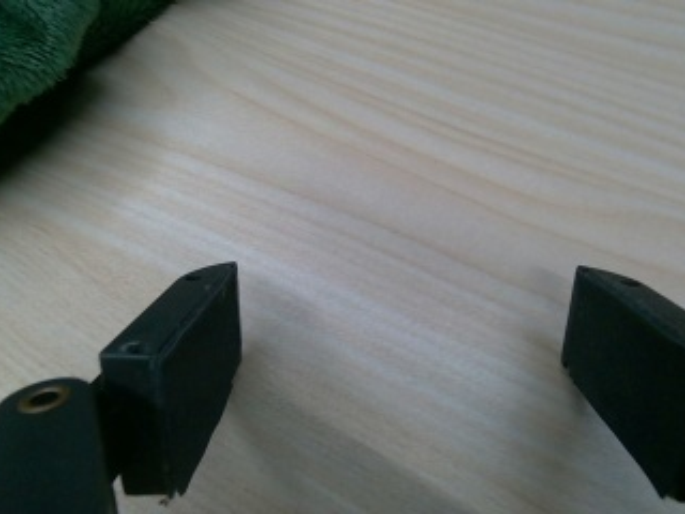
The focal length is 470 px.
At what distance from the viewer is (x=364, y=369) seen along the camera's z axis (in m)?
0.104

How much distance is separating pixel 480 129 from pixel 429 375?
3.07 inches

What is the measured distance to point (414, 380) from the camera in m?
0.103

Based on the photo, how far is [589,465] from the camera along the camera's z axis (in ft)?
0.307

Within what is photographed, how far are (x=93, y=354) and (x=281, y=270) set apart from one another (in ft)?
0.153

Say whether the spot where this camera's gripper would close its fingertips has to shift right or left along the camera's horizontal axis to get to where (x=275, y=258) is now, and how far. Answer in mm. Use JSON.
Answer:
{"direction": "left", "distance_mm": 29}

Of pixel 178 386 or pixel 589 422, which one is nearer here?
pixel 178 386

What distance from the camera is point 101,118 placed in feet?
0.470

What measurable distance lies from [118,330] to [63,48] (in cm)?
7.6

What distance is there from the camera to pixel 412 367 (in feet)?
0.343

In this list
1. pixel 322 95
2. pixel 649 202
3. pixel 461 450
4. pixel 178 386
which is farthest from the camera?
pixel 322 95

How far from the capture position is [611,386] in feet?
0.247

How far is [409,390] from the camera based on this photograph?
0.334 ft

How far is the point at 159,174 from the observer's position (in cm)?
13.2

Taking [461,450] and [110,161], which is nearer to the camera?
[461,450]

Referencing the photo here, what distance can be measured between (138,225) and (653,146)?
0.489ft

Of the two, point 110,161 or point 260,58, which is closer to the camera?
point 110,161

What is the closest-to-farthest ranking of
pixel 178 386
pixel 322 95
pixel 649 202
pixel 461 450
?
pixel 178 386 → pixel 461 450 → pixel 649 202 → pixel 322 95

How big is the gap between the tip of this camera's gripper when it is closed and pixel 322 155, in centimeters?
4.6

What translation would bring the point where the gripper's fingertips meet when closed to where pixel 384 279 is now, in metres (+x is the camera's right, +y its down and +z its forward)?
(-0.002, -0.001, 0.003)

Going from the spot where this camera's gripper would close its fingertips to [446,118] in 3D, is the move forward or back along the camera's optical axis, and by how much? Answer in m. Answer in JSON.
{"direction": "forward", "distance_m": 0.030}

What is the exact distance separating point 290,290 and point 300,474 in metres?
0.041

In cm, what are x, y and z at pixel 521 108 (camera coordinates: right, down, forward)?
(5.6, -4.7, 14.4)

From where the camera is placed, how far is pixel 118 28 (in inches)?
6.24

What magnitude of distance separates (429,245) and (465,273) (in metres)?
0.012

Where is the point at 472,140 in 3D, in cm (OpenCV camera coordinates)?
(3.9, -3.5, 13.7)

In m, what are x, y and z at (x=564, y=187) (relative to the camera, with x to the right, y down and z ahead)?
(0.062, -0.020, 0.128)
